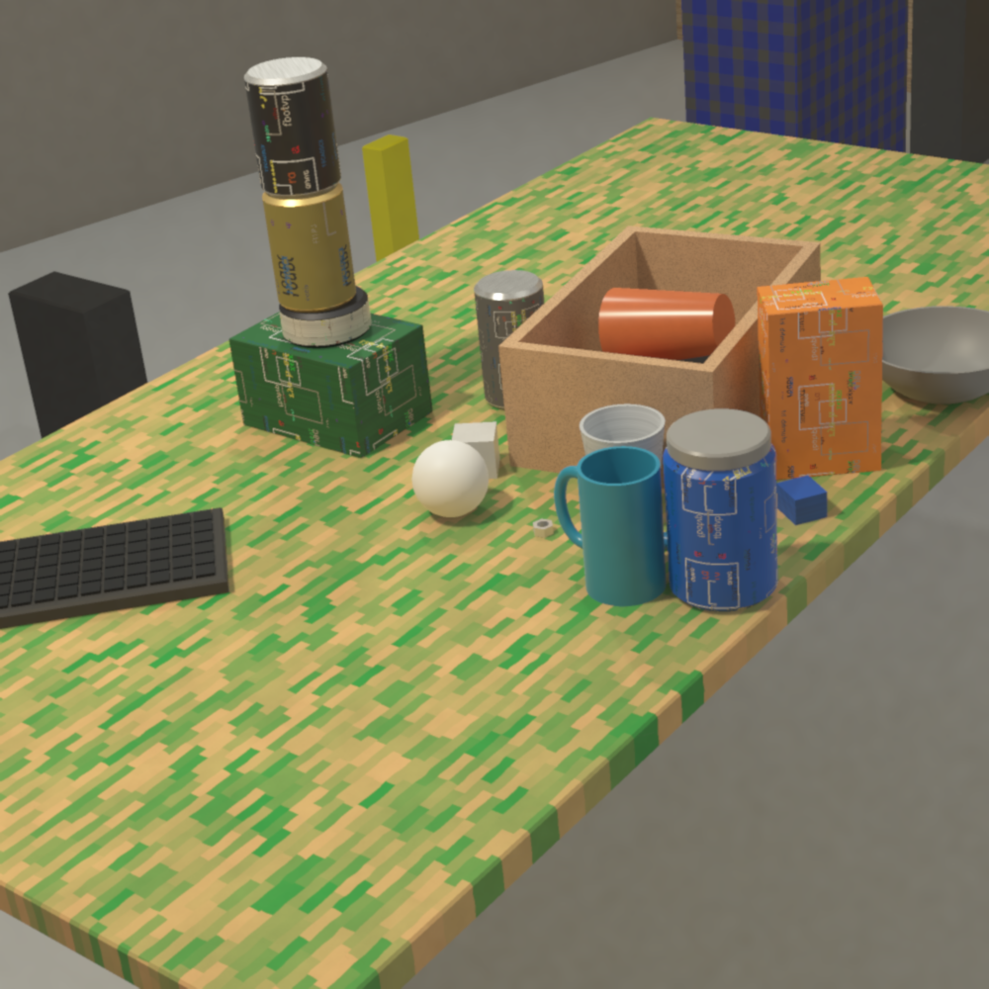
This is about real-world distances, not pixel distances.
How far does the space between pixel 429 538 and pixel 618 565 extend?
0.208 meters

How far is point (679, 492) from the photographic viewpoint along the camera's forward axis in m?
1.417

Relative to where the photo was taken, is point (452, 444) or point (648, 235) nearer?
point (452, 444)

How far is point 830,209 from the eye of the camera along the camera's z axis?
2.201m

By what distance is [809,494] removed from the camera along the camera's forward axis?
155.8 centimetres

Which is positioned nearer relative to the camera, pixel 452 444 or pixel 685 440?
pixel 685 440

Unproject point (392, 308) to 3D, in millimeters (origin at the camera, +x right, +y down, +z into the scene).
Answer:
(-113, -206, 2054)

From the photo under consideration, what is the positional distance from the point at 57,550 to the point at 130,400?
1.089 ft

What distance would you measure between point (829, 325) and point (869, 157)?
0.851m

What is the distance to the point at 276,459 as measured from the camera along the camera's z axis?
1757 millimetres

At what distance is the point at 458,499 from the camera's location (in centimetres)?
159.3

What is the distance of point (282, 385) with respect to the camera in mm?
1764

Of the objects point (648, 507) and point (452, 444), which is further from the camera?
point (452, 444)

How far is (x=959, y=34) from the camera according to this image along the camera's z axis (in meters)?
4.409

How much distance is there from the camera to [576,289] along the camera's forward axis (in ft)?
5.741

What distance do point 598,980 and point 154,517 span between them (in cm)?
95.0

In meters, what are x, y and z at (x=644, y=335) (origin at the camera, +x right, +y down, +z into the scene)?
(0.136, -0.144, 1.688)
